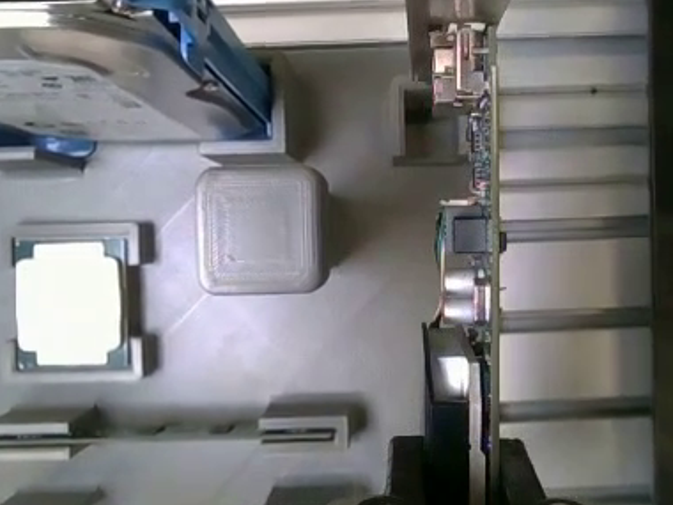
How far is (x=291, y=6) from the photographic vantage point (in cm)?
30.2

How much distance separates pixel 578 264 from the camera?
0.961 ft

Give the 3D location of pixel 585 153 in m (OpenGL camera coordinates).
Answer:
(0.107, 0.043, -0.291)

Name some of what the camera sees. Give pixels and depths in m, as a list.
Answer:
- gpu [470, 257]: 0.163 m

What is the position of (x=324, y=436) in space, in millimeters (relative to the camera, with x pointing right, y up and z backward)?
(-4, -72, -277)

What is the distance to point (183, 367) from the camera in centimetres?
30.3

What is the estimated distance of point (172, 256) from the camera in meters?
0.302

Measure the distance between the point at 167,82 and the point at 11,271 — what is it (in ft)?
0.475

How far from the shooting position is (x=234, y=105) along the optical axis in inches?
9.05

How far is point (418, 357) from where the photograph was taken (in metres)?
0.296

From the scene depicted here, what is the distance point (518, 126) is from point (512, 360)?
0.330ft

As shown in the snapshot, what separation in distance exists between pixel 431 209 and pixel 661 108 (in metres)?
0.102

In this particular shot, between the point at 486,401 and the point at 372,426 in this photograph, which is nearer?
the point at 486,401

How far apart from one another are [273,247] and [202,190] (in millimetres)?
21

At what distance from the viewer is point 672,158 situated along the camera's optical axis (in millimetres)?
268

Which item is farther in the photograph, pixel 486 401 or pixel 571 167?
pixel 571 167

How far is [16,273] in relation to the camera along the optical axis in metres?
0.293

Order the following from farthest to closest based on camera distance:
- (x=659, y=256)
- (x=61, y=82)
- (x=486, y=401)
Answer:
(x=659, y=256) → (x=61, y=82) → (x=486, y=401)
